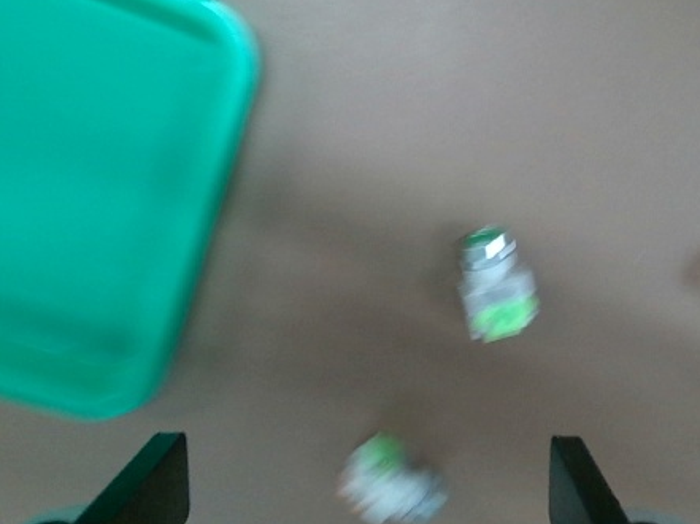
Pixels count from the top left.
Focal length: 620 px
In the wrist camera image, what side-to-side and up-down translation aligns the tool tip with the green tray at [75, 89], in cm?
18.8cm left, 12.0cm up
How far is it, along the gripper's heading, from the fingertips to the green tray, in cm?
20.9cm
